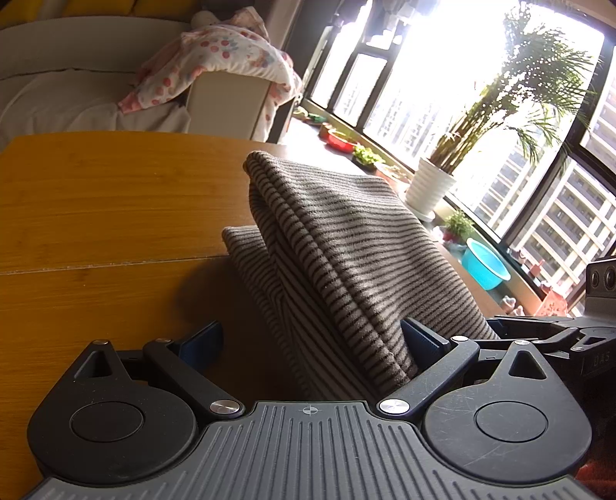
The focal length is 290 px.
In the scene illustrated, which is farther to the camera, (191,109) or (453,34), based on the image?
(453,34)

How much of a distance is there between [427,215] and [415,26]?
159.1 centimetres

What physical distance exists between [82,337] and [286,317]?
11.6 centimetres

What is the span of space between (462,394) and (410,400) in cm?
1.4

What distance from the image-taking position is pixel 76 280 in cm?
13.9

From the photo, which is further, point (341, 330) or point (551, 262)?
point (551, 262)

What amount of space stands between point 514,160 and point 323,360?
2219 mm

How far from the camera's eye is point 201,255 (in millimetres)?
204

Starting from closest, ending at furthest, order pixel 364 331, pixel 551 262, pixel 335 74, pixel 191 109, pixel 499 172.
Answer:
pixel 364 331 < pixel 191 109 < pixel 551 262 < pixel 499 172 < pixel 335 74

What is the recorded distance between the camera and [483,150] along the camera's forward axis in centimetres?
176.0

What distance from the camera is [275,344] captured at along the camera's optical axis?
169mm

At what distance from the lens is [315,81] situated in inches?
139.52

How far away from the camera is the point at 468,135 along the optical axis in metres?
1.602

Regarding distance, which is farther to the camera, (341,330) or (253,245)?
(253,245)

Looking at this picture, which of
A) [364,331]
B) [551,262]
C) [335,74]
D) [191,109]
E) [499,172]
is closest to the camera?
[364,331]

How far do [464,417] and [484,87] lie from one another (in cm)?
216.9

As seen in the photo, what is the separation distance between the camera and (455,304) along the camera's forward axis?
0.523ft

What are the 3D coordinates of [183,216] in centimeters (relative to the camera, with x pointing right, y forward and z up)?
(-10.7, 22.9, 3.2)

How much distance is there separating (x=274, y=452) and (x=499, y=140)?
2.322 metres

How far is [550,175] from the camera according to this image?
137.0cm

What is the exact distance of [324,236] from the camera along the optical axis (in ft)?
0.413

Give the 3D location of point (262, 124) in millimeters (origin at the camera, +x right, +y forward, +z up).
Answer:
(-148, 861, 424)

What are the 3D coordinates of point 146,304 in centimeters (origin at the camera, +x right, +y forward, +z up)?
(-9.8, 15.4, -3.0)
